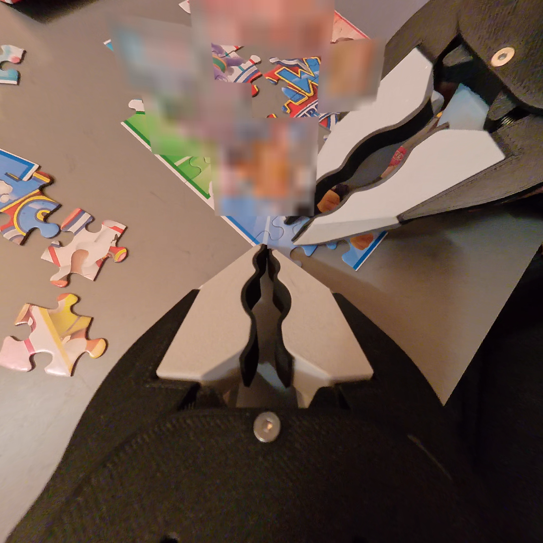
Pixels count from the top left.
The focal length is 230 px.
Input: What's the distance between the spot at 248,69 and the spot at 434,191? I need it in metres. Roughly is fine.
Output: Approx. 0.19m.
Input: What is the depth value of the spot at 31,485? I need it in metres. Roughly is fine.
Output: Approx. 0.11m.
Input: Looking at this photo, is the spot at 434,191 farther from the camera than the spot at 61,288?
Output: No.
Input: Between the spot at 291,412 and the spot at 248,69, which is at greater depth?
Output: The spot at 248,69.
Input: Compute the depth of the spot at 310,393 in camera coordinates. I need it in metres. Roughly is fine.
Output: Approx. 0.07m.
